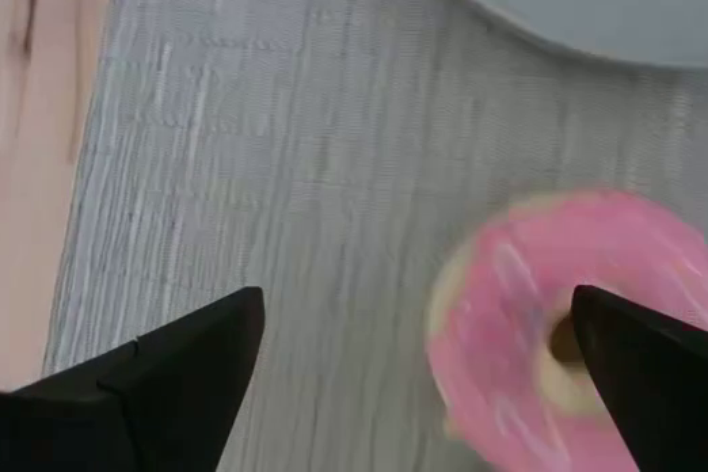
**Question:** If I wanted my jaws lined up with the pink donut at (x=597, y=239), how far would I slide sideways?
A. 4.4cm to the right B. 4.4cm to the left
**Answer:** A. 4.4cm to the right

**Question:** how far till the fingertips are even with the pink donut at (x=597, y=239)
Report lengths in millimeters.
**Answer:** 6mm.

